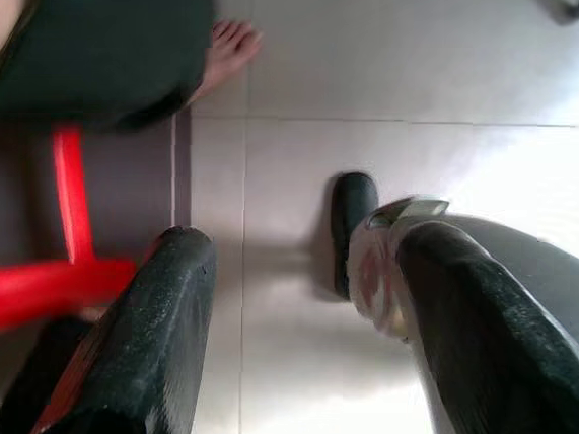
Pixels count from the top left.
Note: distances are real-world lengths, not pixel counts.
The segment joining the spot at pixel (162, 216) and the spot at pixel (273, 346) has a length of 10.8 inches.
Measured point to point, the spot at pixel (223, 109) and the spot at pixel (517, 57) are 17.4 inches apart.
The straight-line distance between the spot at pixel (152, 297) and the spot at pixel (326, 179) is 22.6 inches.
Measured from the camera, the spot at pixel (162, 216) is 25.1 inches away.
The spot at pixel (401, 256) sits 4.1 inches from the camera.
